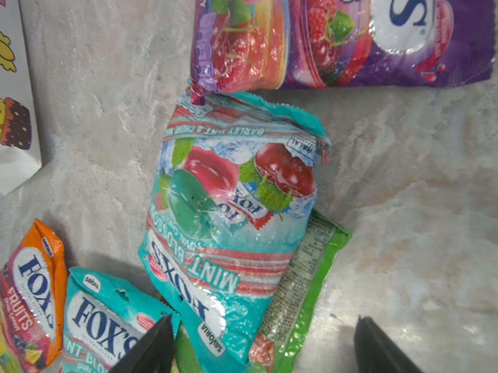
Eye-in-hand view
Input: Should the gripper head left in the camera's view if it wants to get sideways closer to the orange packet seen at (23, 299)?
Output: yes
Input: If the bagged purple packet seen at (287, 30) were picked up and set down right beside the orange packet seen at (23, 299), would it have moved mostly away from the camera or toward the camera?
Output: away from the camera
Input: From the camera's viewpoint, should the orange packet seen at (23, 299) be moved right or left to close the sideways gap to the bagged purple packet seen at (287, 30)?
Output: right
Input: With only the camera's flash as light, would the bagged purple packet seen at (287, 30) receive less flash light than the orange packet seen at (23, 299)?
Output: no
